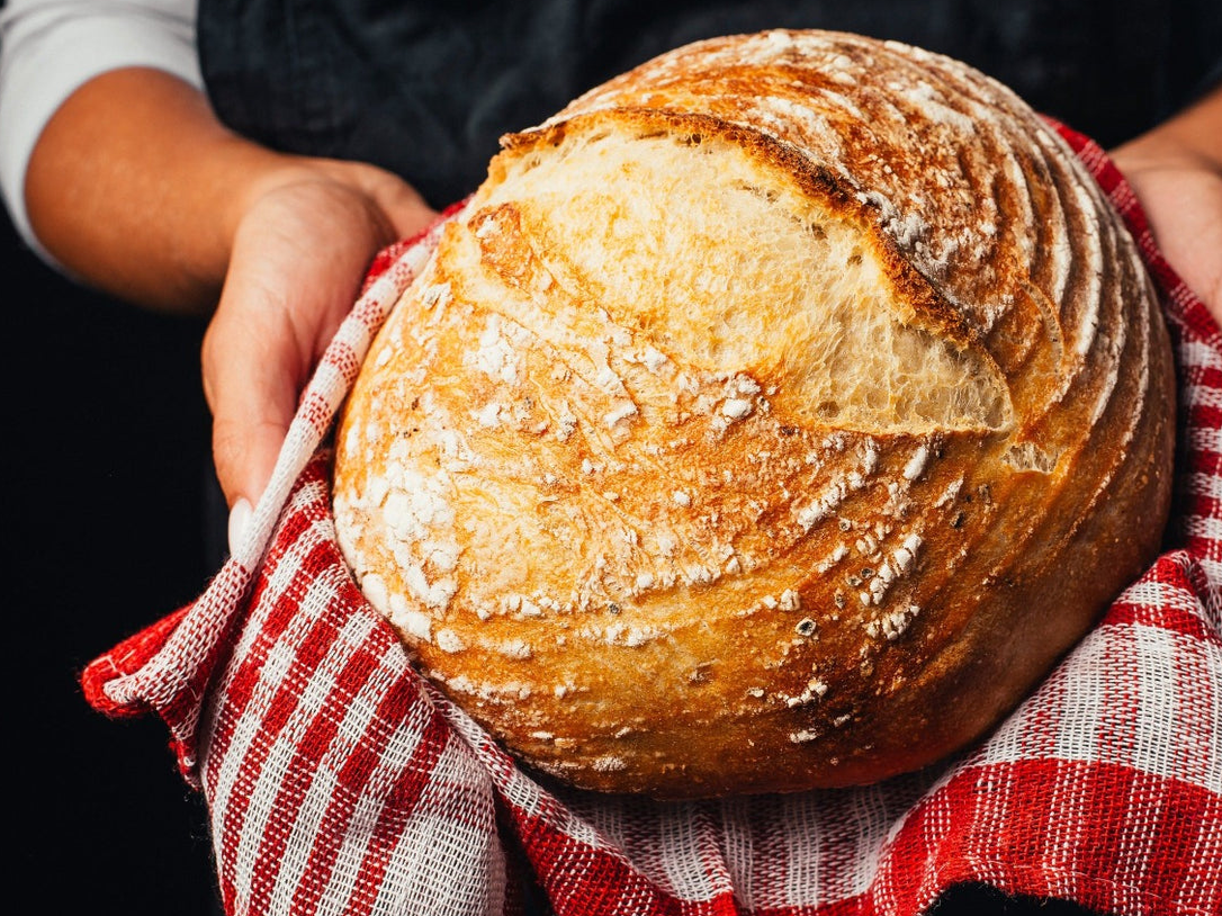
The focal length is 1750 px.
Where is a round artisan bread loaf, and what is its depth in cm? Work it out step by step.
Location: (764, 421)
Edges: (380, 609), (1129, 245)
Apparent size = √((1129 − 380)² + (609 − 245)²) = 833 px
Physical size ≈ 25.0 cm
Distance = focal length × physical size ÷ apparent size = 1750 × 25.0 ÷ 833 = 52.5 cm
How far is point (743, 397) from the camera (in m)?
0.511
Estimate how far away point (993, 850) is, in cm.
50.7
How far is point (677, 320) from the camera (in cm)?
51.9
